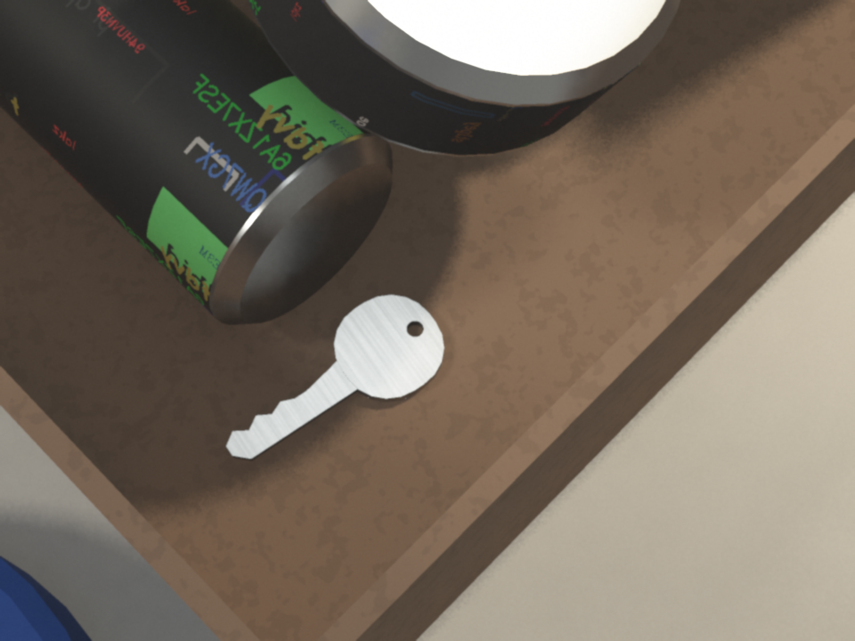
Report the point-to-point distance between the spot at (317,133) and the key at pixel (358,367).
Approx. 59 mm
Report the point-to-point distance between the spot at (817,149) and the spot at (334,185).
Approx. 94 mm
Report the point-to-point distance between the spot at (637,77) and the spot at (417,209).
Approx. 66 mm
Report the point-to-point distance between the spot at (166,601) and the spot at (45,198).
Approx. 101 mm
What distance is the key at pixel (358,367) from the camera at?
Approx. 304 mm
